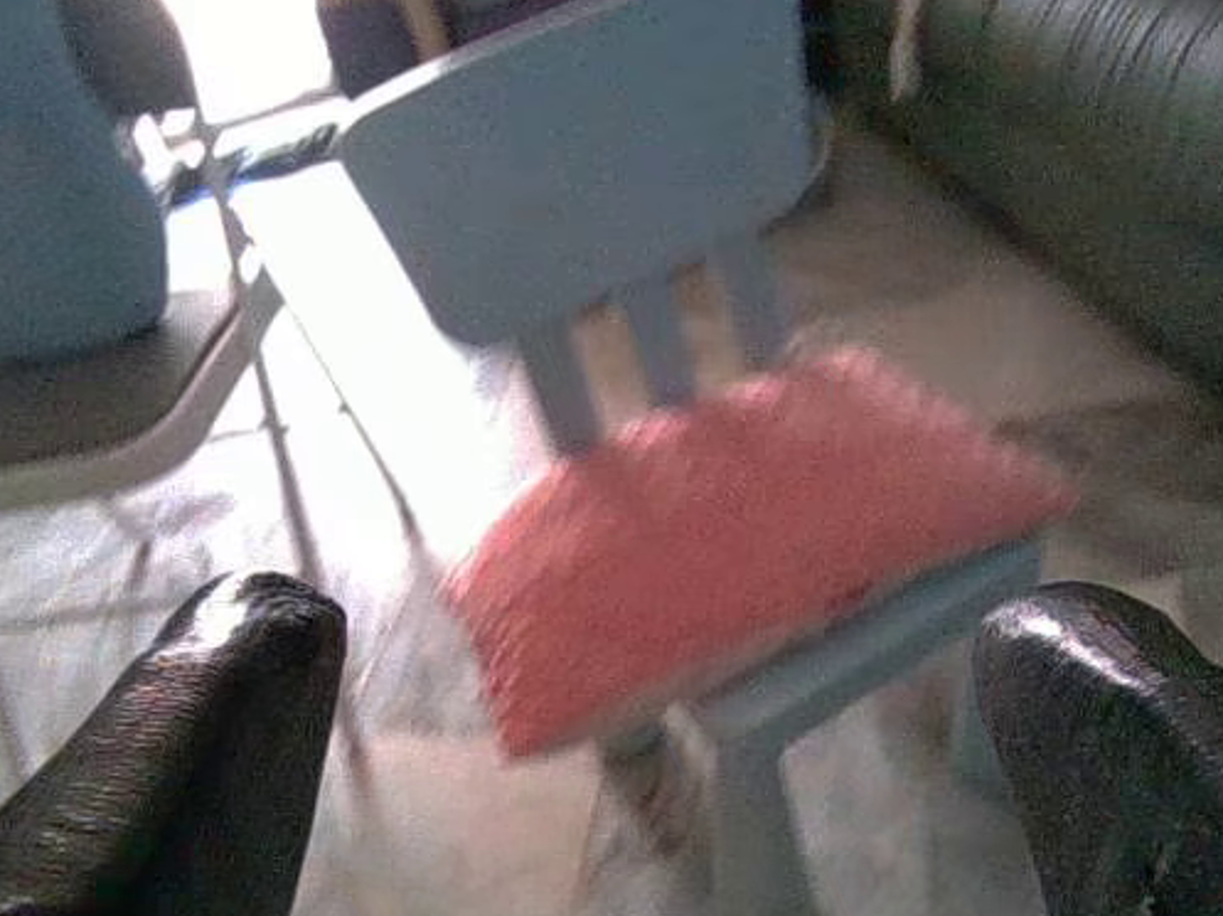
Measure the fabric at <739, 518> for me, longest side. About 40.1 cm
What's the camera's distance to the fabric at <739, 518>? About 68.5 cm
